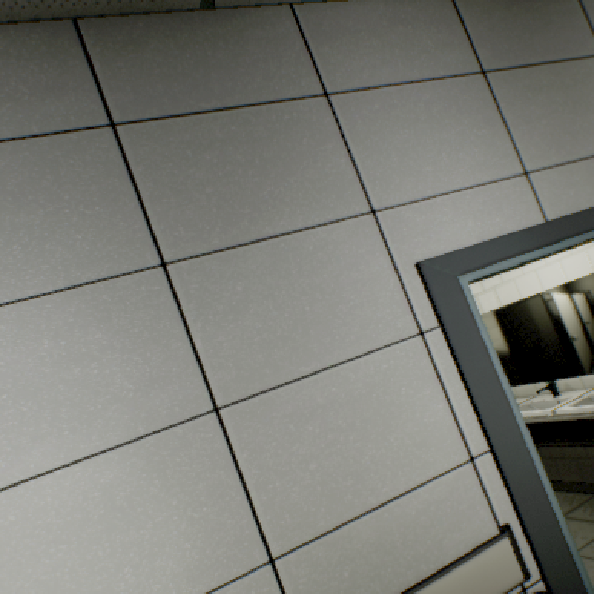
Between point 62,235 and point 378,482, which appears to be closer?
point 62,235

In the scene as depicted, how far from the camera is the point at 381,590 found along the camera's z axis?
1.49 meters

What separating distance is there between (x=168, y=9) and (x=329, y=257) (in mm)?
1014

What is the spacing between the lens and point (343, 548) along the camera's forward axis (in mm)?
1488

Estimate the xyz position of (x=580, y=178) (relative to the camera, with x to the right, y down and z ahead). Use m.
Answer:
(1.28, -0.52, 2.37)

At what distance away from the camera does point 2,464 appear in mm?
1236

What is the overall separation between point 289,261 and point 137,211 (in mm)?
523

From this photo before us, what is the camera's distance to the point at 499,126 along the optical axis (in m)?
2.28

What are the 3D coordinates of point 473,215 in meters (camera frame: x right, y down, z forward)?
(0.71, -0.31, 2.08)

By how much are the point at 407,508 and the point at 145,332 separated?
104 cm

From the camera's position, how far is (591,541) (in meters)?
3.66

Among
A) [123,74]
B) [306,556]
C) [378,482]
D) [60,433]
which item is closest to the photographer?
[60,433]

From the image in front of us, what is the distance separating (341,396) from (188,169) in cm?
92

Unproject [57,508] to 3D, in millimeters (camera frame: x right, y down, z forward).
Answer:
(-653, 578, 1248)

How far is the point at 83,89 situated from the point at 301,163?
0.76 metres

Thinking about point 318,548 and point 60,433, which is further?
point 318,548

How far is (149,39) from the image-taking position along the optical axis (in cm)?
178

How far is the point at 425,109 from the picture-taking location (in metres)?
2.15

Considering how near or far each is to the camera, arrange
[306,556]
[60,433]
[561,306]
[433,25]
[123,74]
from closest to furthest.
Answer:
[60,433] < [306,556] < [123,74] < [433,25] < [561,306]

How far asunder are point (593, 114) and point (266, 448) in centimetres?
225

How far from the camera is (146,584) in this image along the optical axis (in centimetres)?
127

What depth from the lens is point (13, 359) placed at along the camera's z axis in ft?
4.34

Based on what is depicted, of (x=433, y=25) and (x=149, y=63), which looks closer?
(x=149, y=63)
